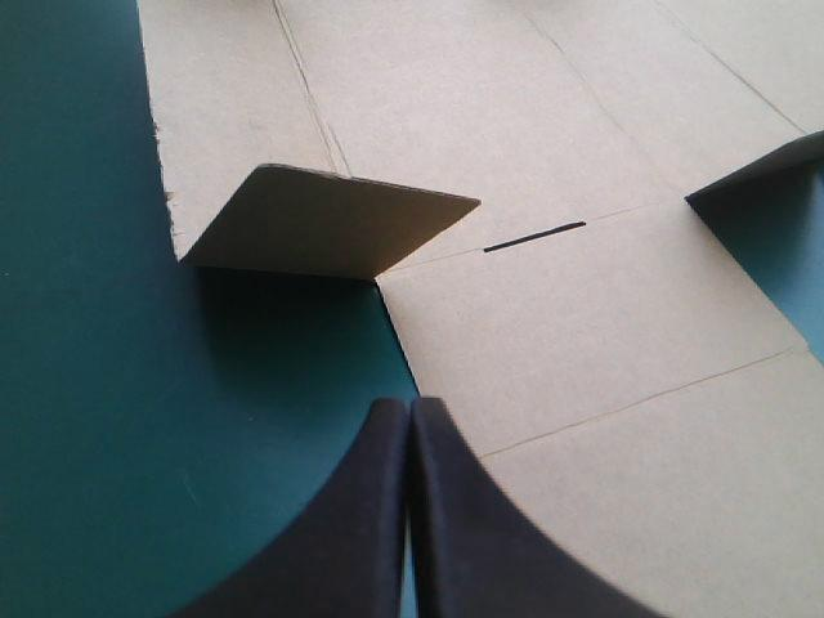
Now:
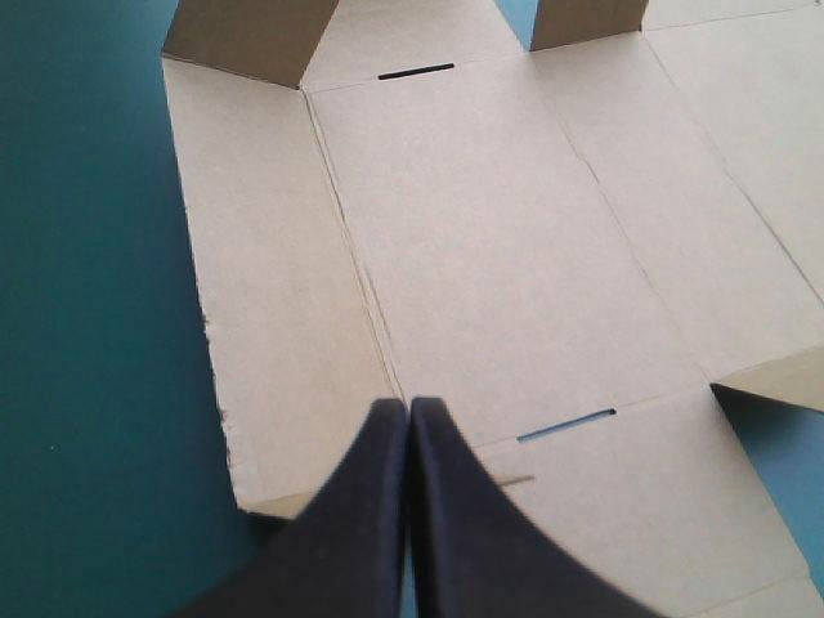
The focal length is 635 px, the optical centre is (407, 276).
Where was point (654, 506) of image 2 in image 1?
[631, 300]
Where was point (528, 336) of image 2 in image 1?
[494, 169]
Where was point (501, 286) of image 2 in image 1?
[466, 132]
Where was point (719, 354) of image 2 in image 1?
[693, 175]
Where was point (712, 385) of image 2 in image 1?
[687, 198]
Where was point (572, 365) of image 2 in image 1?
[539, 189]
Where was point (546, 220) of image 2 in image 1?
[511, 82]
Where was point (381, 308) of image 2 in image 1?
[345, 153]
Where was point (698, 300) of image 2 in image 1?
[668, 134]
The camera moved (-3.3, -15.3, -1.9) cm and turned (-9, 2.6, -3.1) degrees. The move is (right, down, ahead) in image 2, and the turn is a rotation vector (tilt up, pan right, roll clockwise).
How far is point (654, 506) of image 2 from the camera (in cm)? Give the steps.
In image 1: (631, 300)
Lens distortion: small
With the camera's turn undone = (631, 300) rotated by (9, -2.6, 3.1) degrees = (601, 212)
Parallax in y = 212 − 506 = -294 px
Pixels from centre = 212 − 276 = -64 px
Depth = (focal length × move down − pixels from centre × move ahead) / parallax = (635 × (-15.3) − (-64) × (-1.9)) / (-294) = (-9715.5 − 121.6) / (-294) = -9837.1 / (-294) = 33.5 cm
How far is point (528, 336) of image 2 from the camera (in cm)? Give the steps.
In image 1: (494, 169)
Lens distortion: small
With the camera's turn undone = (494, 169) rotated by (9, -2.6, 3.1) degrees = (476, 68)
Parallax in y = 68 − 336 = -268 px
Pixels from centre = 68 − 276 = -208 px
Depth = (focal length × move down − pixels from centre × move ahead) / parallax = (635 × (-15.3) − (-208) × (-1.9)) / (-268) = (-9715.5 − 395.2) / (-268) = -10110.7 / (-268) = 37.7 cm
